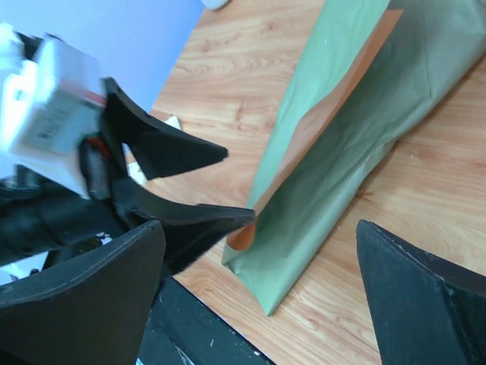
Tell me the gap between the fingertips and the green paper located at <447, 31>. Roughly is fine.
31 centimeters
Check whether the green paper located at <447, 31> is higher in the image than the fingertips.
yes
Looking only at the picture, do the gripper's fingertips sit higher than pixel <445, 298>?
yes
